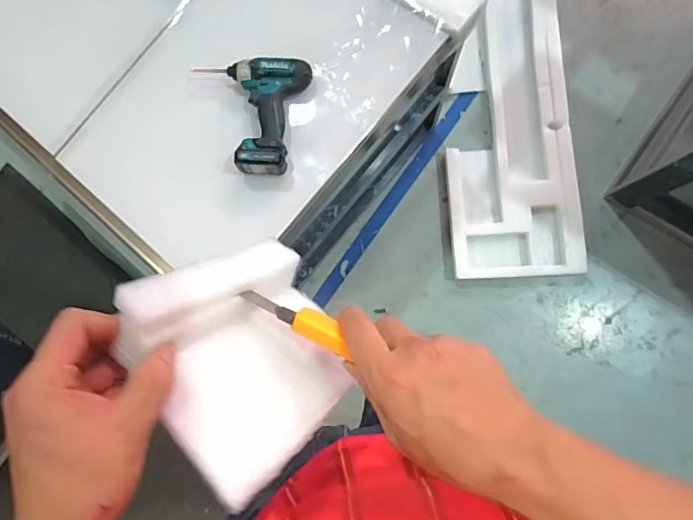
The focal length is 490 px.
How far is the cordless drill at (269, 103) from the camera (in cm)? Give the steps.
Opposite edges: (192, 70), (312, 70)
Physical size: about 21.1 cm
Apparent size = 312 - 192 = 120 px
Distance from the camera = focal length * physical size / apparent size = 490 * 21.1 / 120 = 86.2 cm
